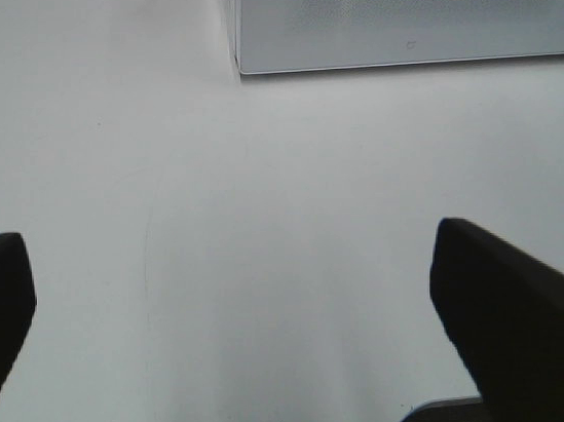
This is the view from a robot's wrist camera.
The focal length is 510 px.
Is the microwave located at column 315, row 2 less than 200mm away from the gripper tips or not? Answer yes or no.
no
